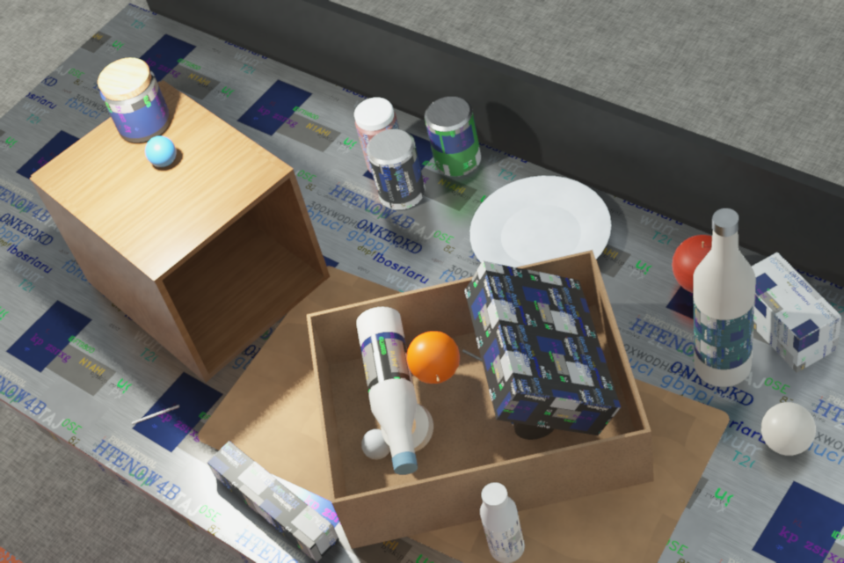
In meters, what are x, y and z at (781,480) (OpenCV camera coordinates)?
(0.454, 0.252, 1.700)

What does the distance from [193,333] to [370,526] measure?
46.1 centimetres

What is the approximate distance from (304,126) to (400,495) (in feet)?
2.649

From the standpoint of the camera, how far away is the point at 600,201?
6.611 feet

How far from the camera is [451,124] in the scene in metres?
2.037

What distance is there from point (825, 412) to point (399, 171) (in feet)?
2.324

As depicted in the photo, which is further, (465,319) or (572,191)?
(572,191)

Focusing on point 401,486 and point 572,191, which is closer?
point 401,486

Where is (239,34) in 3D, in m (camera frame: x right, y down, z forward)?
(-0.334, -0.452, 2.464)

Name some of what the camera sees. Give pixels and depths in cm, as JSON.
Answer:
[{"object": "ball", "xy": [374, 445], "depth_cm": 178.5}, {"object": "plate", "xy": [539, 222], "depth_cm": 202.8}]

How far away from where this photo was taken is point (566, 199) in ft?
6.695

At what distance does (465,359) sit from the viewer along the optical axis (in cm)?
189.2

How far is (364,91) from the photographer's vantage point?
2344 mm

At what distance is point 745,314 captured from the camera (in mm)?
1687

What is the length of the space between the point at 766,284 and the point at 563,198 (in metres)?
0.370

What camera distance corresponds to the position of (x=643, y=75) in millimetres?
3326

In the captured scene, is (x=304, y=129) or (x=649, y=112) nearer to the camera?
(x=304, y=129)

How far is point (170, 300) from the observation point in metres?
1.803
